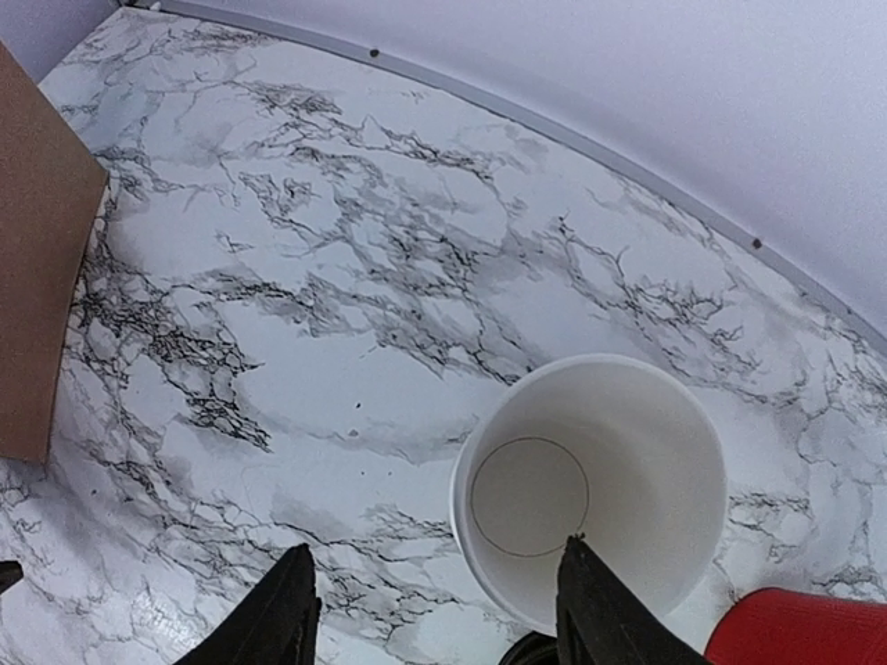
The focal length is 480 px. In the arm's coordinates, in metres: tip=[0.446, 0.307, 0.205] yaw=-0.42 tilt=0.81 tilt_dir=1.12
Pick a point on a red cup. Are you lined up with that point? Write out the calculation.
Red cup: at (778, 626)
Spot straight below the gripper: (422, 524)
Error right in the picture ≈ 0.219 m
Error up in the picture ≈ -0.091 m
Picture right, in the arm's axes = (cos(yaw), sin(yaw)) = (cos(-0.42), sin(-0.42)) = (0.913, -0.408)
Picture up, in the arm's axes = (-sin(yaw), cos(yaw)) = (0.408, 0.913)
Move = error right * picture right + error up * picture up = 0.219 * (0.913, -0.408) + (-0.091) * (0.408, 0.913) = (0.163, -0.172) m
Goal = tip + move = (0.446, 0.307) + (0.163, -0.172) = (0.609, 0.135) m
Distance to move = sqrt(0.163^2 + (-0.172)^2) = 0.237 m
Lined up (within 0.02 m)? 0.237 >= 0.02, so no
